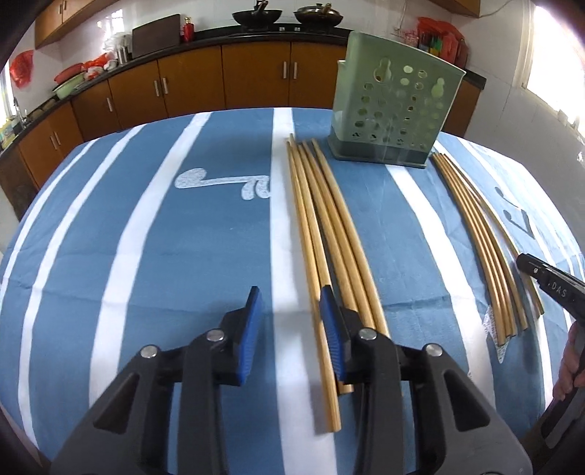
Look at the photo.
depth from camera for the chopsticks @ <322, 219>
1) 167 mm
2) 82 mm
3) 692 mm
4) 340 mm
1
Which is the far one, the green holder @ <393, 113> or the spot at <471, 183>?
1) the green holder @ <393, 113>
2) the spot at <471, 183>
2
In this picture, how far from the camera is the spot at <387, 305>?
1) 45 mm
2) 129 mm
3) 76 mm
2
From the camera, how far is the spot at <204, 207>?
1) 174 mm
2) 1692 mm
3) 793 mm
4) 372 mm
1
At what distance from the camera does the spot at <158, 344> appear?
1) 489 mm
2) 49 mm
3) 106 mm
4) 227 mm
3
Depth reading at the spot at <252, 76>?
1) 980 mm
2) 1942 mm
1
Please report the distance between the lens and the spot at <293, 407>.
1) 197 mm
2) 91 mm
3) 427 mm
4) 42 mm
2
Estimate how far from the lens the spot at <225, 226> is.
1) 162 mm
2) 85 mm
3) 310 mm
1
